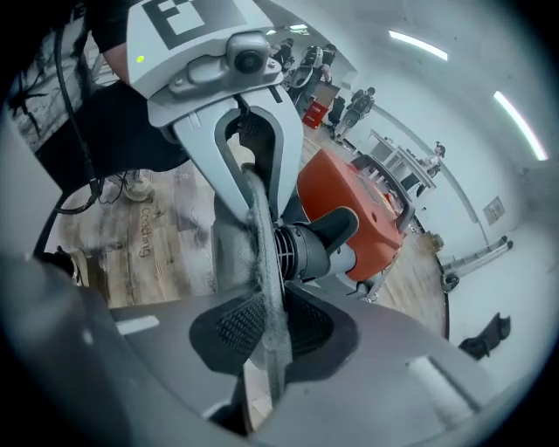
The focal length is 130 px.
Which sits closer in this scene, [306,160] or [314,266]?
[314,266]

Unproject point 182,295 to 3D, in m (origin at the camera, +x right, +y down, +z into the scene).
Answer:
(-0.308, 0.242, 0.326)

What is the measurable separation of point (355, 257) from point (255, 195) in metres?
0.139

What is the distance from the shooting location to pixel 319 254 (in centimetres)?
12.2

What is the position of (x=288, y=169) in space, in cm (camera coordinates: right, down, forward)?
(0.8, -4.5, 11.7)

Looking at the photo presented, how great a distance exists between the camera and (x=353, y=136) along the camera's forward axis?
11.424 ft

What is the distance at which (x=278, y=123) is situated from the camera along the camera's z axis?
10.6 cm

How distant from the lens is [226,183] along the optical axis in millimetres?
106

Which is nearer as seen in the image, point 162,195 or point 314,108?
point 162,195

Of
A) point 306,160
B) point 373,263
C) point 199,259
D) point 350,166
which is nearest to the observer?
point 373,263

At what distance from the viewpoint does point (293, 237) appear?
118 mm

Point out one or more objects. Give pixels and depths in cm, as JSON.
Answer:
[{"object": "ribbed grey inlet", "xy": [306, 251], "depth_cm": 11.7}, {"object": "vacuum", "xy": [372, 205], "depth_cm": 14.6}]

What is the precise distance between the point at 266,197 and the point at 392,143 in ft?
13.286

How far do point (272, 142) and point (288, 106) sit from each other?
41 millimetres

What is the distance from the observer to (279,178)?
11.6 centimetres

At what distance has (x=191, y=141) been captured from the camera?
3.69 inches

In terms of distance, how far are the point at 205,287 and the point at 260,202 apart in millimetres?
419

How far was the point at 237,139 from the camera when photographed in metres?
0.966
